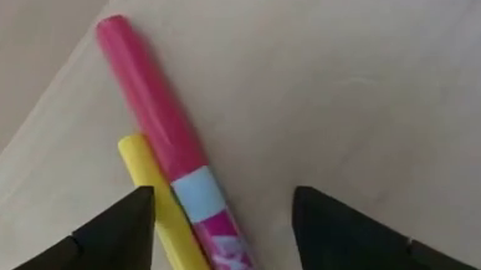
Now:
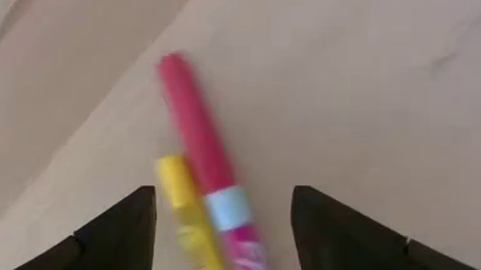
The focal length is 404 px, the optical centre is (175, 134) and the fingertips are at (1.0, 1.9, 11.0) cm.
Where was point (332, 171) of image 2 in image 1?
[319, 143]
